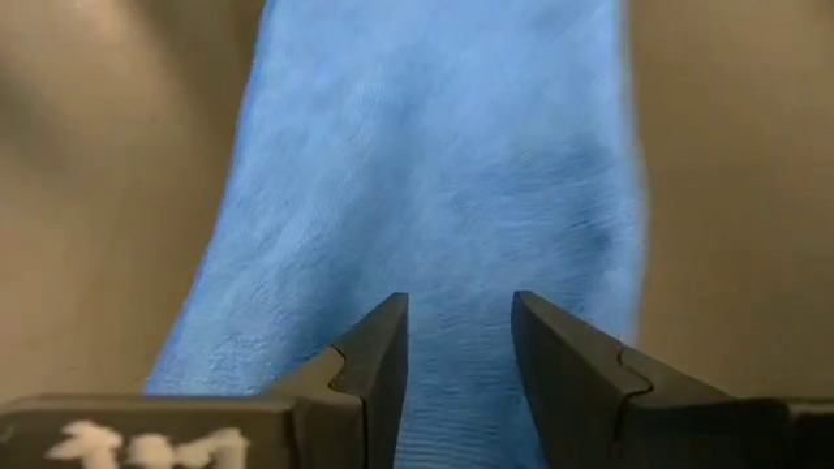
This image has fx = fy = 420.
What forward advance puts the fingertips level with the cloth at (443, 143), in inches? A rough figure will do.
around 2in

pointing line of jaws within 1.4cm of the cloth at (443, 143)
no

